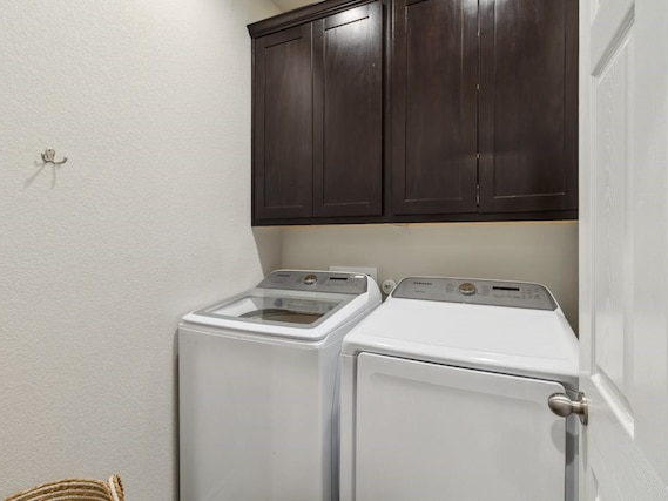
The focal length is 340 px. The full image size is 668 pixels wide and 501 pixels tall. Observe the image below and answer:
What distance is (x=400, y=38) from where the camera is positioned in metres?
1.57

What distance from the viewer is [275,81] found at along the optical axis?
1.85 m

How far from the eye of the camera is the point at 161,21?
1343mm

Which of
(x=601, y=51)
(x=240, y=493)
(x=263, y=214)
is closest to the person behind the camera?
(x=601, y=51)

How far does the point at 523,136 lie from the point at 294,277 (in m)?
1.30

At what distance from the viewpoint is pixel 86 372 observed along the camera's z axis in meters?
1.10

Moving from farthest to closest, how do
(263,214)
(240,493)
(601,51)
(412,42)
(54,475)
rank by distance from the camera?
(263,214)
(412,42)
(240,493)
(54,475)
(601,51)

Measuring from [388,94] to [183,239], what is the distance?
45.7 inches

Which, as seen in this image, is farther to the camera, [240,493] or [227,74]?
[227,74]

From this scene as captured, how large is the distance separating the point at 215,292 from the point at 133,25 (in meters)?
1.14

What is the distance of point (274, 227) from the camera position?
202 cm

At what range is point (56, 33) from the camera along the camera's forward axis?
1.01 m

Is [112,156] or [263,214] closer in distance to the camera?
[112,156]

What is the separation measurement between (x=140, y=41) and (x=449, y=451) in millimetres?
1755

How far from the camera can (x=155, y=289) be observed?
1339 mm

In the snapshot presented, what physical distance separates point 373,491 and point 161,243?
1.18m

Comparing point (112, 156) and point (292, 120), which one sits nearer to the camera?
point (112, 156)

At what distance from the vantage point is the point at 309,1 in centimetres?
206

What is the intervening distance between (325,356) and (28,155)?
3.57ft

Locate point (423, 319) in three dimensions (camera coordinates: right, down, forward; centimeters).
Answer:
(34, 27, 131)

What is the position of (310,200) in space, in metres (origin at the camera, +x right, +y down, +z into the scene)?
(-0.13, -0.27, 1.78)

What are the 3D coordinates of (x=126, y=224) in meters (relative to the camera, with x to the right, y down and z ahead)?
(-0.77, -0.09, 1.22)

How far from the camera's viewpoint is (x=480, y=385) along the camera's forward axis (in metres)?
0.93
